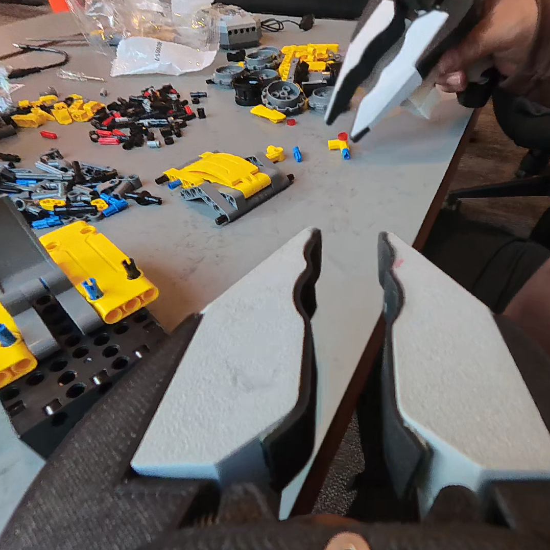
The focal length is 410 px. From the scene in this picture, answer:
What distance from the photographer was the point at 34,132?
412 millimetres

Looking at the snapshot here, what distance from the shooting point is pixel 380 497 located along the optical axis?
0.171 meters

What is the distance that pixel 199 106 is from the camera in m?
0.424

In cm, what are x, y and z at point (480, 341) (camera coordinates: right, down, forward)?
(4.4, 1.4, 8.0)

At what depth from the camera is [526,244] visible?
354mm

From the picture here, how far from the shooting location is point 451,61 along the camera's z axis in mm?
288

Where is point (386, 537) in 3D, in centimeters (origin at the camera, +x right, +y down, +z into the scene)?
(1.5, 3.3, 5.0)

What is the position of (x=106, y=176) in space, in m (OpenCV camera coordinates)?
(-0.114, -0.072, 0.324)

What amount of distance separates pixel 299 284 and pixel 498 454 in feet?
0.194

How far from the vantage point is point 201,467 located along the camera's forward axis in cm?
6.7

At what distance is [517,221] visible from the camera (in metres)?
1.259

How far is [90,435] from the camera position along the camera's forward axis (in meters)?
0.076

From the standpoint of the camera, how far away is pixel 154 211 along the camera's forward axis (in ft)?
0.966
